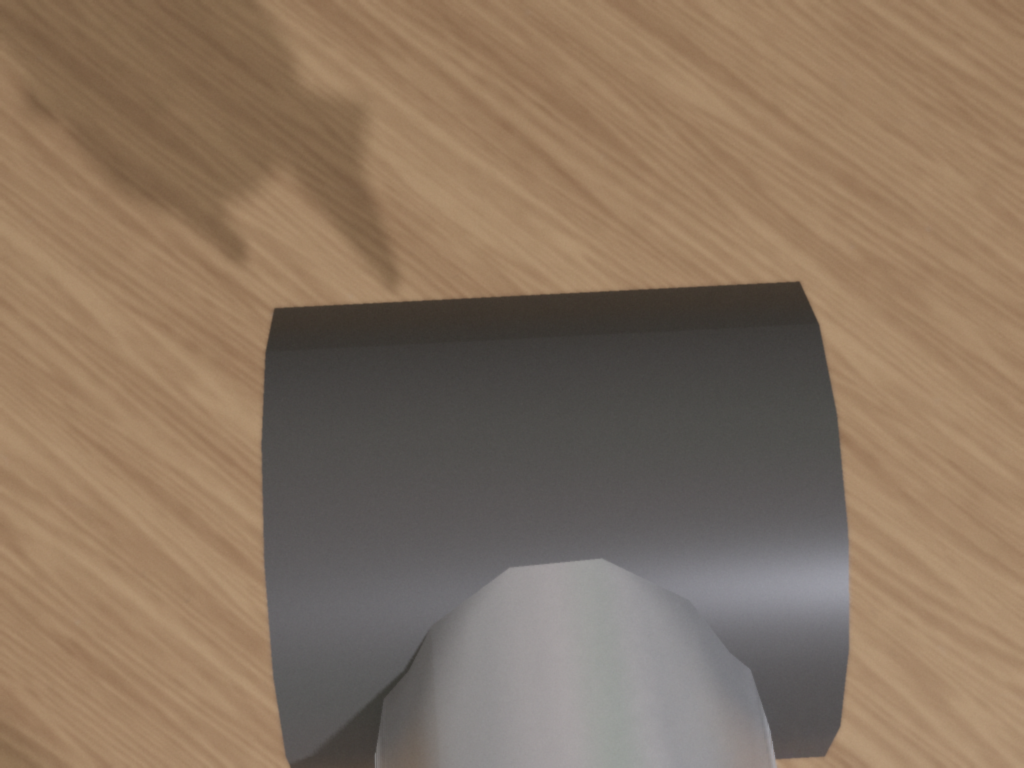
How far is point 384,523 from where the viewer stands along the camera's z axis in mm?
234

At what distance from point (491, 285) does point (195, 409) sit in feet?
0.445

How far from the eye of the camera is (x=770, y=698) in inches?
9.53

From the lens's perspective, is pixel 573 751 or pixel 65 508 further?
pixel 65 508

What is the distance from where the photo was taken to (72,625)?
775 millimetres

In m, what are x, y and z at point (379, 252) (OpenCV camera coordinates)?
(-0.057, -0.056, 0.814)

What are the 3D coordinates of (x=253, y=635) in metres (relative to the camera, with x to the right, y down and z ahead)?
(-0.105, 0.103, 0.774)

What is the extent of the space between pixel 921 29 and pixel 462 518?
65.6 centimetres

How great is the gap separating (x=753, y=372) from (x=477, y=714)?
56mm

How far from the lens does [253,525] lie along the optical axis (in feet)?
2.576

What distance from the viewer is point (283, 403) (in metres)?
0.240

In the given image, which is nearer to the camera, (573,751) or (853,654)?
(573,751)

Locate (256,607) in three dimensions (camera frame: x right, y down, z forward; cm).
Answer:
(-10.5, 9.2, 77.7)

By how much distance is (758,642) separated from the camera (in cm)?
23.6

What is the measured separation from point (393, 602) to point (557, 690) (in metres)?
0.025

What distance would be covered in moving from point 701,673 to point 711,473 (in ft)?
0.081

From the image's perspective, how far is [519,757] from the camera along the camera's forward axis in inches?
8.59

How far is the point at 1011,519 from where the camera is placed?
786 millimetres

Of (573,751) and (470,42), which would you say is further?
(470,42)

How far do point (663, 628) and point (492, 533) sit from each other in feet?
0.078

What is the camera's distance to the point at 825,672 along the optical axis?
24.0 cm

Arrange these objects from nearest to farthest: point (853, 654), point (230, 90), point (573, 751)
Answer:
point (573, 751)
point (853, 654)
point (230, 90)

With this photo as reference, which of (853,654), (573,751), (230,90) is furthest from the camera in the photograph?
(230,90)
